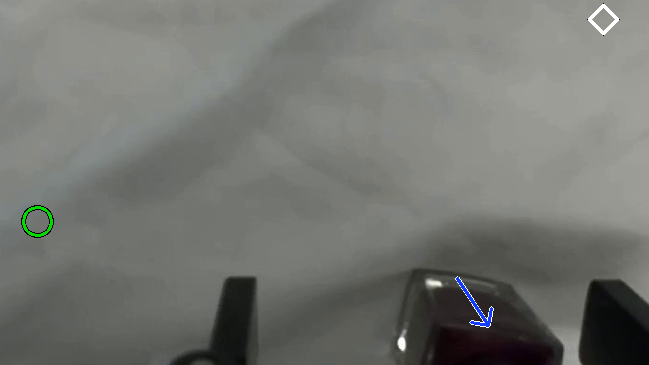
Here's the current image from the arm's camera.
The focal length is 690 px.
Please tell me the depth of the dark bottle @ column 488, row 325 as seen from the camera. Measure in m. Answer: about 0.139 meters
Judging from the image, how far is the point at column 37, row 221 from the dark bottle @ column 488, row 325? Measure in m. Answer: about 0.118 meters
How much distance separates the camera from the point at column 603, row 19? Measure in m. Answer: about 0.169 meters
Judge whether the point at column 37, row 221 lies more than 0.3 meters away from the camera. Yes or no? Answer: no
